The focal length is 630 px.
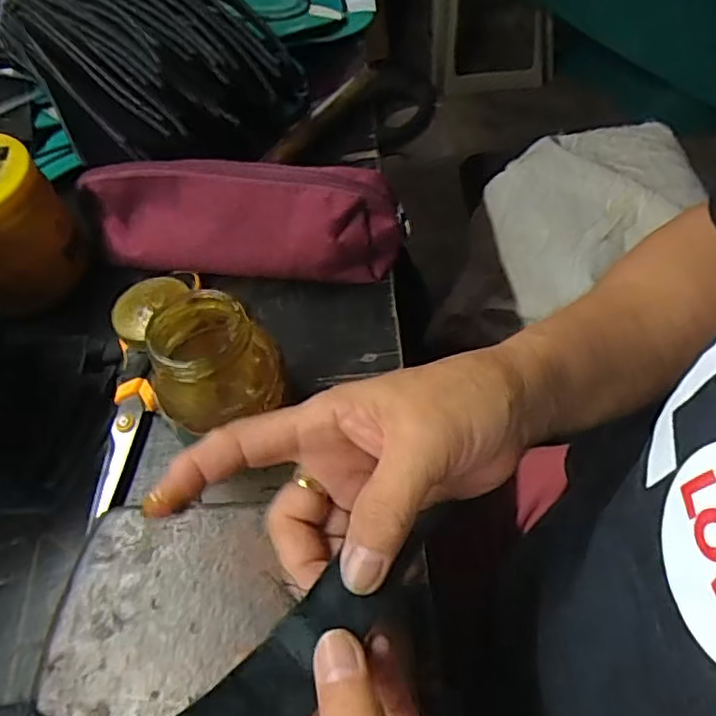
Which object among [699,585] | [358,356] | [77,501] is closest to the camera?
[699,585]

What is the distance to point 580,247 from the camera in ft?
2.202

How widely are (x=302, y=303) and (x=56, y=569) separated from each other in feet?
0.713

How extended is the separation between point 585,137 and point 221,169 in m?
0.579

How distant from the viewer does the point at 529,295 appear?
673mm

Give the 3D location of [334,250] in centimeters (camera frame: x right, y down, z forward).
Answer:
(-1.5, -7.0, 40.5)

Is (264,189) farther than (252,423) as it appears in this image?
Yes

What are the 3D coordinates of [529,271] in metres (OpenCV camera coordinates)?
(0.187, -0.094, 0.681)

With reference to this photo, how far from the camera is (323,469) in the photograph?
10.25 inches

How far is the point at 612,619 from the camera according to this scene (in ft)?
0.797

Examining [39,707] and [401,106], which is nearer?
[39,707]

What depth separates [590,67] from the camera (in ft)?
5.398

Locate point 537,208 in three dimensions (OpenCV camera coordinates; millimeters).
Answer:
(204, -170, 712)

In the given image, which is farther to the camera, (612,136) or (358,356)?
(612,136)

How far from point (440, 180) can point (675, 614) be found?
1439mm

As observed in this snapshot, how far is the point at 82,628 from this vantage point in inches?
11.68

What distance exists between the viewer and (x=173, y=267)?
44.2 cm

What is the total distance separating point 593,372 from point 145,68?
36.9 cm

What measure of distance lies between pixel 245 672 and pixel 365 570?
5.3cm

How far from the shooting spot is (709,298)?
0.302 metres

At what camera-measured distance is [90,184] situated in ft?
1.414

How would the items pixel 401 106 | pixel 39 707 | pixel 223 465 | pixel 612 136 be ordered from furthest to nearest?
pixel 401 106 → pixel 612 136 → pixel 39 707 → pixel 223 465

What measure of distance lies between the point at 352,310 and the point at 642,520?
239mm
